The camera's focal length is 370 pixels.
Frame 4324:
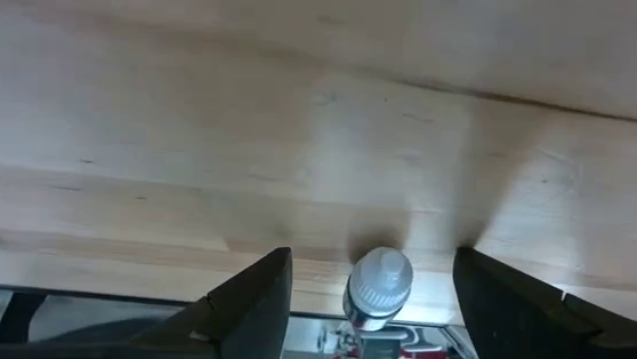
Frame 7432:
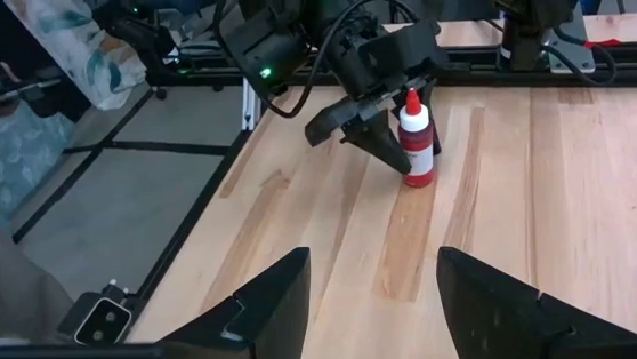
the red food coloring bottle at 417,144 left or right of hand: right
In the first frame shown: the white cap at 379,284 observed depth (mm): 100
